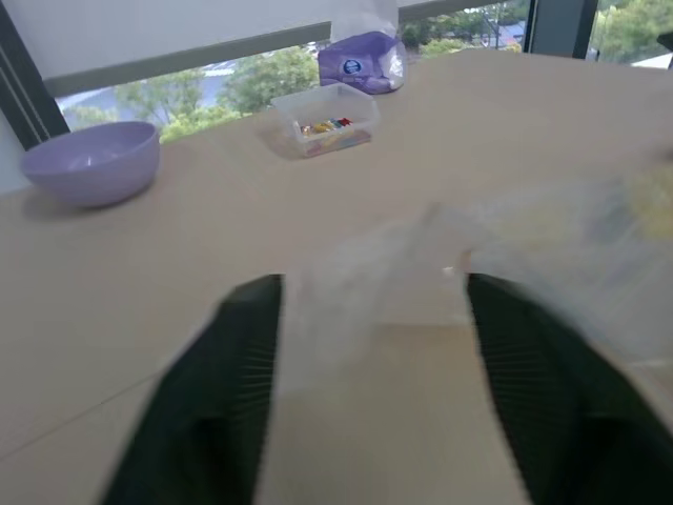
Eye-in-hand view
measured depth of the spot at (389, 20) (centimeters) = 52.3
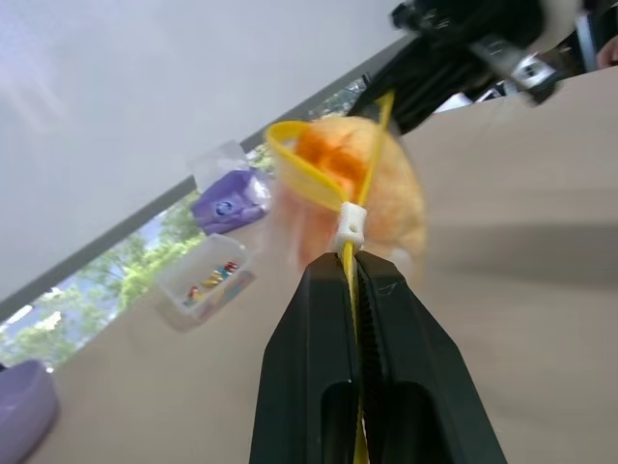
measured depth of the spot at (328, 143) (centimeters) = 13.4
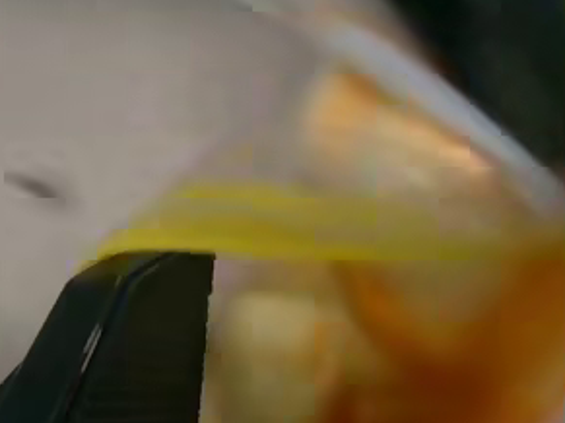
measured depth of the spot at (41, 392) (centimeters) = 6.8
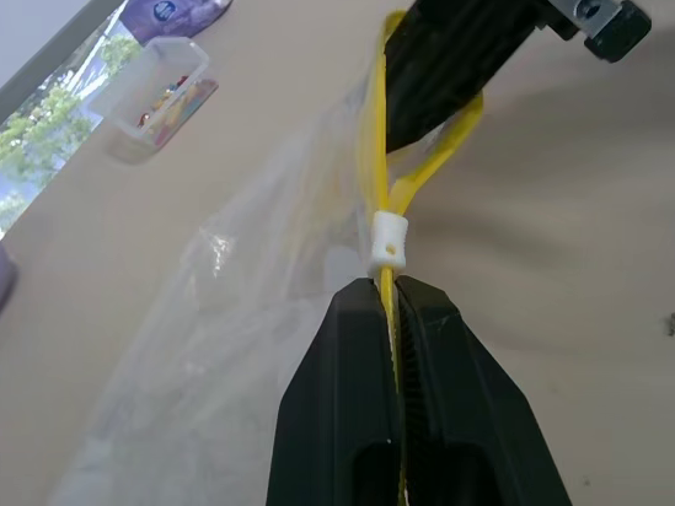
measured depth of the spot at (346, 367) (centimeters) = 6.8
